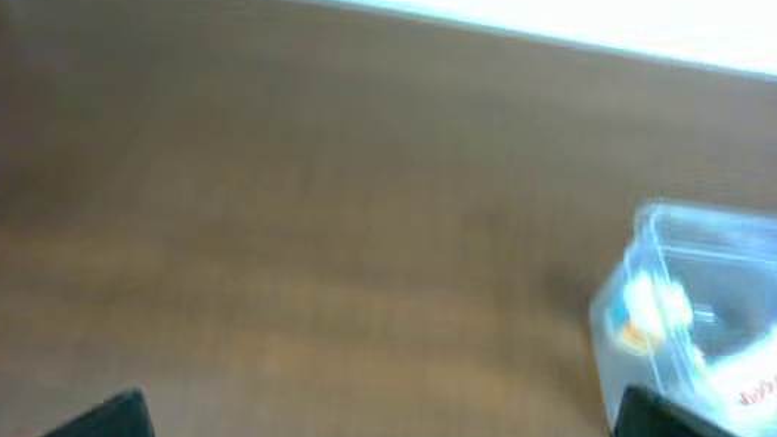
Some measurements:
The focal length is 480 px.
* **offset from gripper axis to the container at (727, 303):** 253 millimetres to the right and 123 millimetres down
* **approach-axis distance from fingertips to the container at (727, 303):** 230 millimetres
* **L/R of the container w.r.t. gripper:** Right
